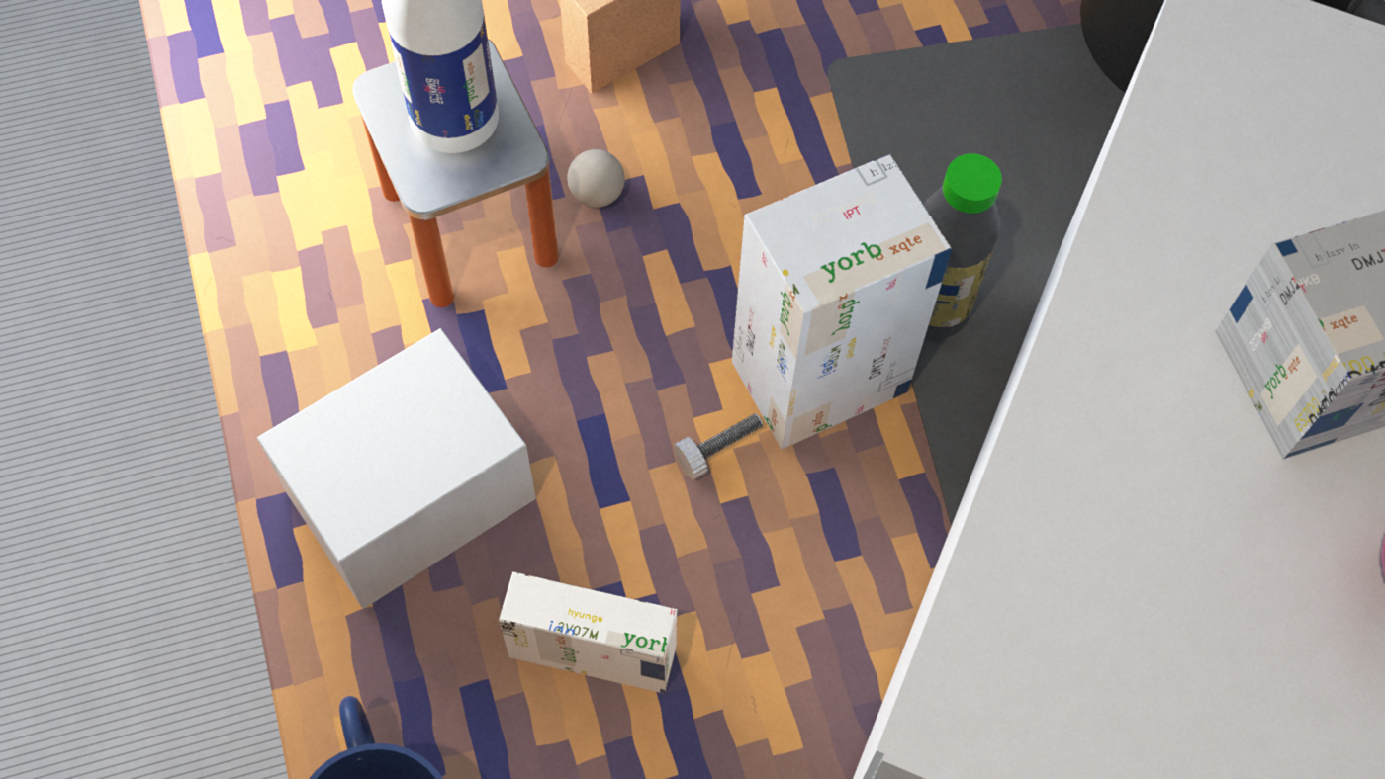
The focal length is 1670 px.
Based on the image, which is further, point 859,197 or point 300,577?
point 300,577

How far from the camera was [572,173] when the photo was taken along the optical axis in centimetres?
103.8

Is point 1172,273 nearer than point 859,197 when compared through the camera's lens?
Yes

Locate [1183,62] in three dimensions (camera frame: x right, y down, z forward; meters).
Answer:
(0.231, -0.154, 0.784)

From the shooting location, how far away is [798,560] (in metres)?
0.96

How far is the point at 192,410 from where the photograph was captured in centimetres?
174.6

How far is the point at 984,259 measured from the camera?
94.6 cm

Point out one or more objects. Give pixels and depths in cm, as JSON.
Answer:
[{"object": "box", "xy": [835, 299], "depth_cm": 84.0}, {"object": "ball", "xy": [596, 178], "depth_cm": 103.1}]

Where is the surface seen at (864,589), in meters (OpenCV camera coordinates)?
(0.098, 0.115, 0.953)

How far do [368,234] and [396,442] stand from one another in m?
0.20

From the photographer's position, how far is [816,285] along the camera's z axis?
84.3cm

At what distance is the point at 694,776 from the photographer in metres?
0.91

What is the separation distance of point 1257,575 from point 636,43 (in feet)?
1.88

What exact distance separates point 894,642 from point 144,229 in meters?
1.20

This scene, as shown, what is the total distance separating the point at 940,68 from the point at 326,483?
49.8 cm

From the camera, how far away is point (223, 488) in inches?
67.25

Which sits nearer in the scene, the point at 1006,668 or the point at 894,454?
the point at 1006,668

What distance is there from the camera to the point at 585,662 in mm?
905
